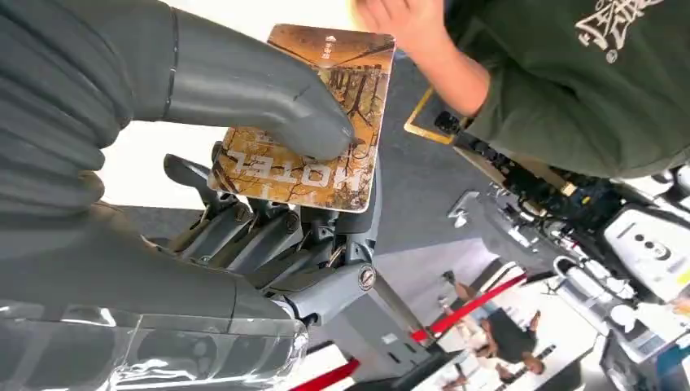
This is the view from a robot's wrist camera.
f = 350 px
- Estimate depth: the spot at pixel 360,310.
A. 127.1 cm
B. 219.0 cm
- A
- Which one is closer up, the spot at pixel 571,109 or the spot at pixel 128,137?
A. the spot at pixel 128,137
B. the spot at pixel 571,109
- A
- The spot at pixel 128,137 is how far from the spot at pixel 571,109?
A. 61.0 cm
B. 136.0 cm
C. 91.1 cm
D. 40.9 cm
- A
